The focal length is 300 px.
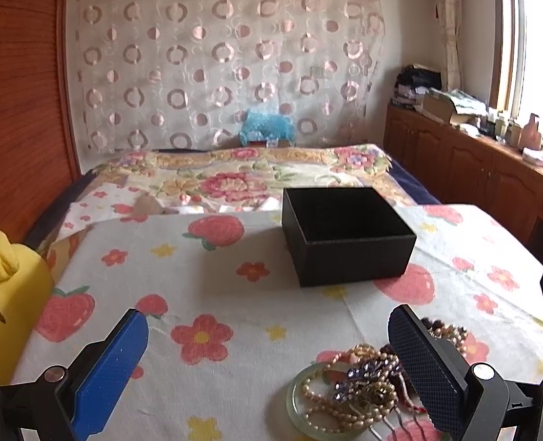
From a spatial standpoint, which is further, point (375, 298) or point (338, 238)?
point (338, 238)

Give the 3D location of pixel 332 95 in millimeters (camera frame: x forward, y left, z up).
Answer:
(2061, -456, 924)

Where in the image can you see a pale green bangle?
[309, 410]

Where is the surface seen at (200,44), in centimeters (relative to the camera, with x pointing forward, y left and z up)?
(175.6, 47.8, 120.0)

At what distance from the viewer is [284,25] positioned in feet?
5.831

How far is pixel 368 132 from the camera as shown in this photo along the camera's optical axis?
7.375 ft

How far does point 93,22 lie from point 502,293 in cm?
245.2

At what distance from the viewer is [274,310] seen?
28.0 centimetres

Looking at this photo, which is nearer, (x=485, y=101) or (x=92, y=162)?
(x=485, y=101)

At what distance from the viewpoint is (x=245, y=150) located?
1.488 meters

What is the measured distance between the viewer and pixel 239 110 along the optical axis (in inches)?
81.13

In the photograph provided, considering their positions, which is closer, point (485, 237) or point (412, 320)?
point (412, 320)

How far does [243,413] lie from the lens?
187mm

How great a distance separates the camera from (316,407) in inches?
7.52

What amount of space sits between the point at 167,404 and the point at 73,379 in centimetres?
16.3

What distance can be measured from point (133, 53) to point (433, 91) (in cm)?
202.4

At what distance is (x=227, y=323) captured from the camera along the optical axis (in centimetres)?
26.5

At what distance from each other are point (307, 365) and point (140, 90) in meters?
2.131
